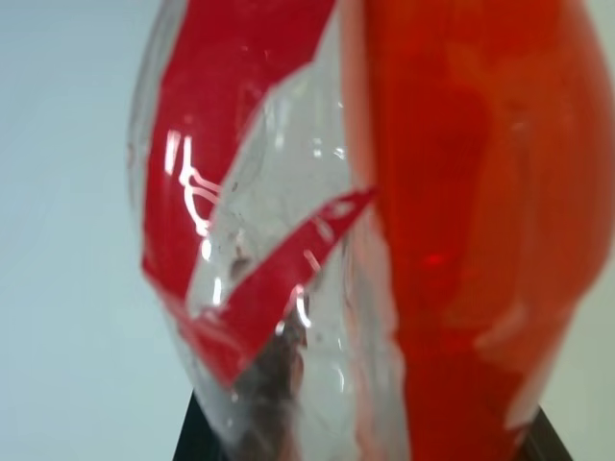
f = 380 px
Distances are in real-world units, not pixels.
the point at (568, 317) → the point at (217, 444) length: 247 mm.
direct distance the point at (434, 389)–the point at (443, 424): 7 mm.
the point at (443, 424) distance to camera: 64 mm.
distance camera to the point at (568, 317): 233 mm.
the point at (434, 389) distance to camera: 63 mm.
the point at (217, 444) distance from lens: 62 mm.
